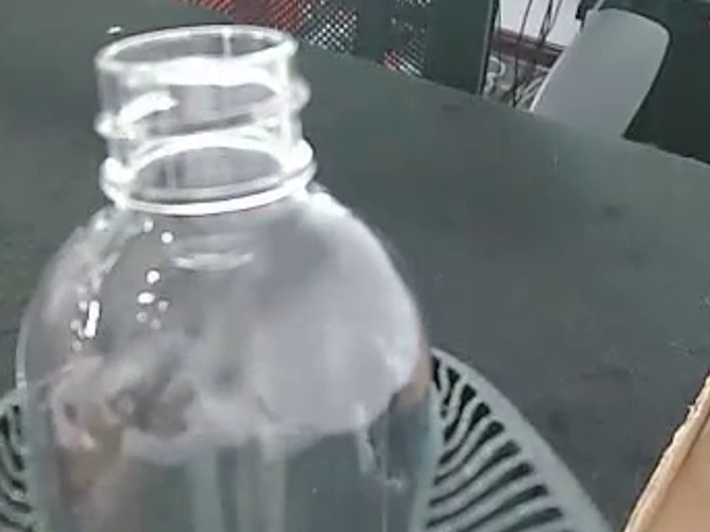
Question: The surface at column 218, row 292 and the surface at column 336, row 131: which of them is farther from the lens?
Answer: surface at column 336, row 131

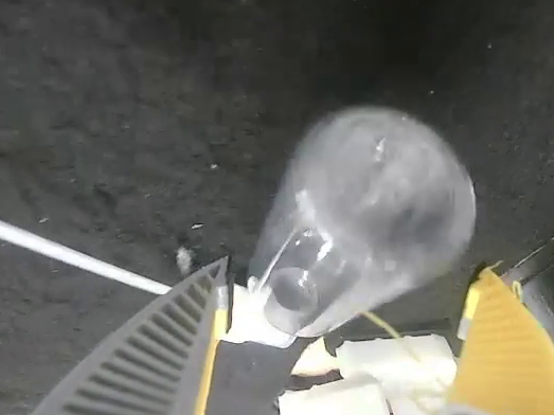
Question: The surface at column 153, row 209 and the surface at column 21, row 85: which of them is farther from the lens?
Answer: surface at column 153, row 209

